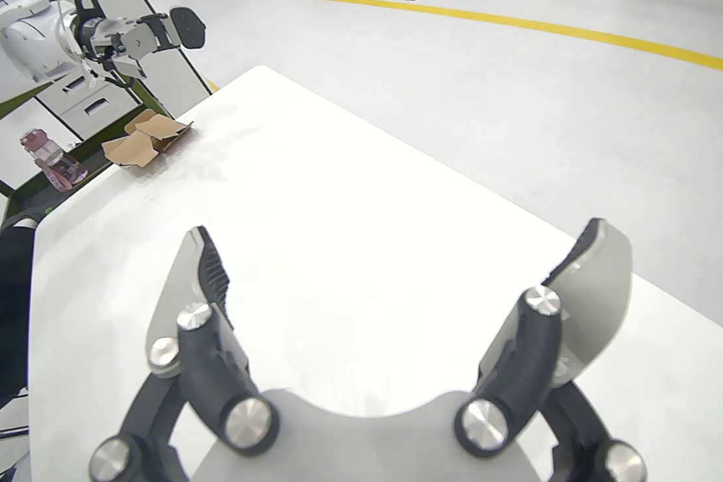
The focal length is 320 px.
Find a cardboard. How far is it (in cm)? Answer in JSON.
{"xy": [151, 132], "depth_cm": 57.3}
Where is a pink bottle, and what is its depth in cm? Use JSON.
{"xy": [60, 168], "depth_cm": 90.2}
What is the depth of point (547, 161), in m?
1.135
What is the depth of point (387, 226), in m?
0.367
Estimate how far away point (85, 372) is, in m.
0.355
